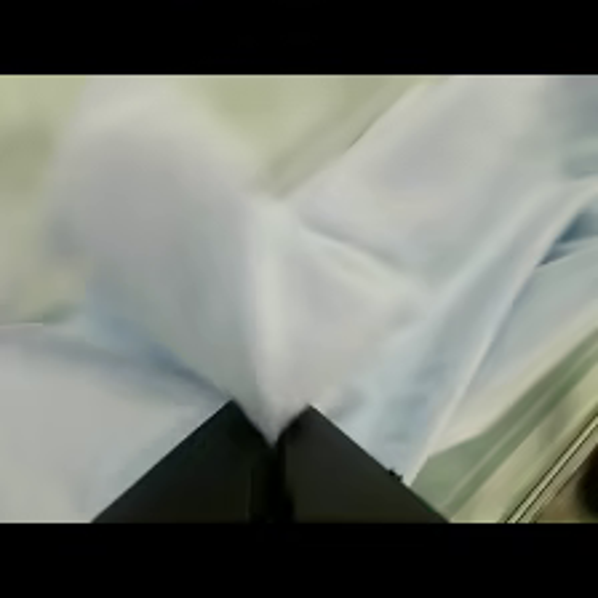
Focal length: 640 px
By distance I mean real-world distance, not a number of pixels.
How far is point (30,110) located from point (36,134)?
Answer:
9 millimeters
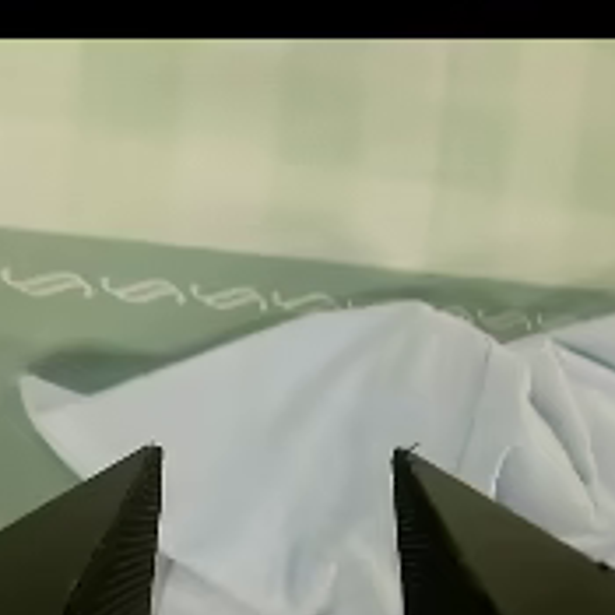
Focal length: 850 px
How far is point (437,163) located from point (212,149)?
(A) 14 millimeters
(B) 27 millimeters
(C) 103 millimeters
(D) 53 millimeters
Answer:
(C)
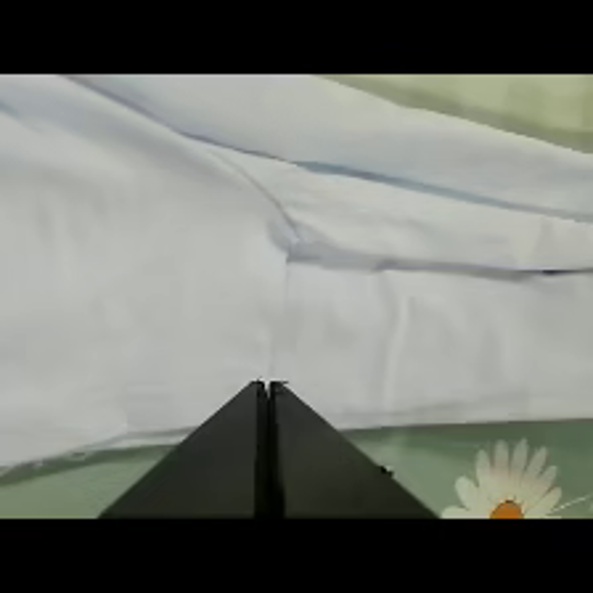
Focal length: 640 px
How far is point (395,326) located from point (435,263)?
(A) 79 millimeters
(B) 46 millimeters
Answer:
(B)
